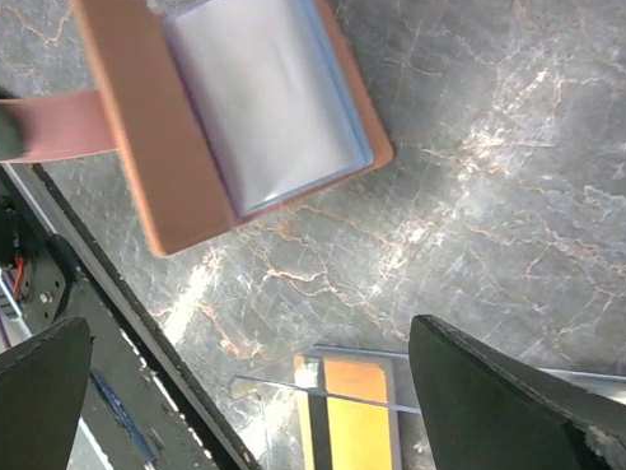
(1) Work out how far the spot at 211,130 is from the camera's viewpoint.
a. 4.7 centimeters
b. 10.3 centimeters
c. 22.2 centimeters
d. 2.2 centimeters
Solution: c
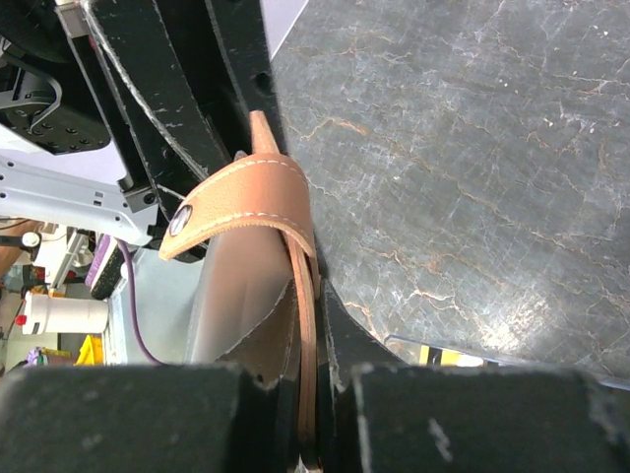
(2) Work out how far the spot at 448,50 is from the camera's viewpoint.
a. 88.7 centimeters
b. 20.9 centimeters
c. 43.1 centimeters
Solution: c
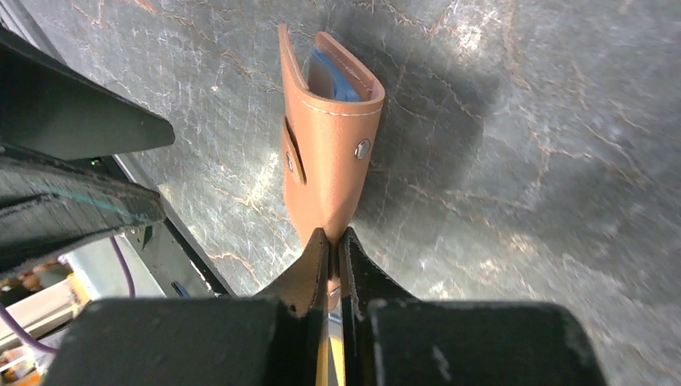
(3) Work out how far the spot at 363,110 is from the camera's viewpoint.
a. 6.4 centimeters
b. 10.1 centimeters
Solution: b
